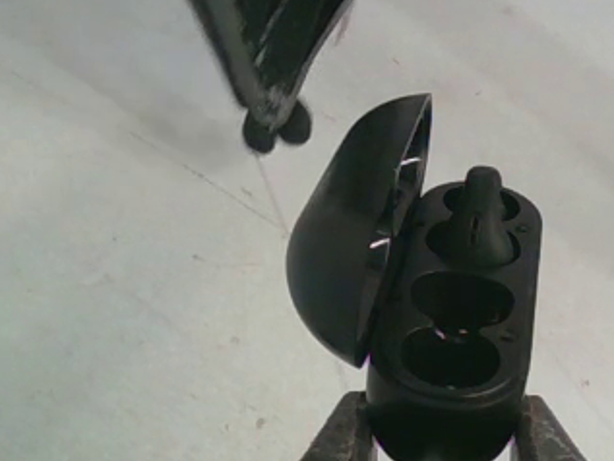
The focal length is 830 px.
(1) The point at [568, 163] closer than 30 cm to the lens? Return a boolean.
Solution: false
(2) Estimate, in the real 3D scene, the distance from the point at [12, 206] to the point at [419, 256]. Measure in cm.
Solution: 22.2 cm
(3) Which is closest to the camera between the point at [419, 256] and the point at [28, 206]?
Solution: the point at [419, 256]
